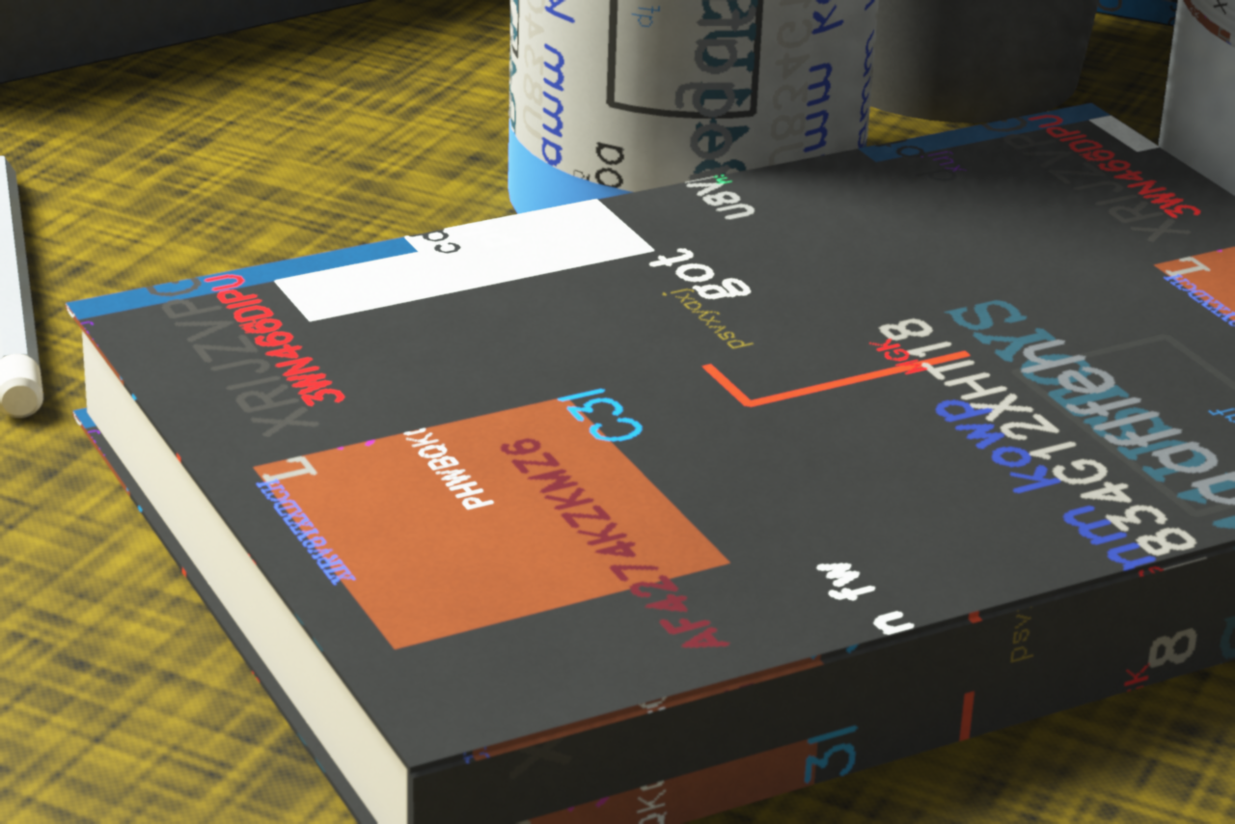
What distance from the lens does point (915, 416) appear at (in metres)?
0.451

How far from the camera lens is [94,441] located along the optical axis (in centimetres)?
47.6

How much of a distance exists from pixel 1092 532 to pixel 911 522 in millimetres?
26

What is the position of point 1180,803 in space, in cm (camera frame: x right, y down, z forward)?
(7.7, 5.3, 40.4)

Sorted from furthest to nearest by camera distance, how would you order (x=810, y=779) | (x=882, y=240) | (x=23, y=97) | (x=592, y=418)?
(x=23, y=97) → (x=882, y=240) → (x=592, y=418) → (x=810, y=779)

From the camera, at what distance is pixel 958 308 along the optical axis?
0.482 metres

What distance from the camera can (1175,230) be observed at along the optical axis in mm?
510

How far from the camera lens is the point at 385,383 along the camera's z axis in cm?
45.5

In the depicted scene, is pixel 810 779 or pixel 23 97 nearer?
pixel 810 779

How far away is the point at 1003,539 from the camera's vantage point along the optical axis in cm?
42.1

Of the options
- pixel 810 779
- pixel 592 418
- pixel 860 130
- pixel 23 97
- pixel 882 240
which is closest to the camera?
pixel 810 779

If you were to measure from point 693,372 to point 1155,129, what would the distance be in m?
0.175

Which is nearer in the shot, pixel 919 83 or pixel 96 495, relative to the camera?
pixel 96 495

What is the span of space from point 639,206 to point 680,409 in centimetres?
7.1

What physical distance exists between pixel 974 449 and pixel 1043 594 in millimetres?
39

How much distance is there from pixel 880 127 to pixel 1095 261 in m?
0.104

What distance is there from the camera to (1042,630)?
1.351 feet

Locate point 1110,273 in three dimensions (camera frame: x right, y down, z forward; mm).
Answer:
(82, -23, 495)

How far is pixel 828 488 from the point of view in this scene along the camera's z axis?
43.2cm

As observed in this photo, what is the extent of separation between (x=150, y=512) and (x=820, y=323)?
110 millimetres

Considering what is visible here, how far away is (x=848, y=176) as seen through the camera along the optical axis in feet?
1.722

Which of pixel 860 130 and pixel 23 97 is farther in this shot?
pixel 23 97

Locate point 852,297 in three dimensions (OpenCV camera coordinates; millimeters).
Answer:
(38, -19, 484)
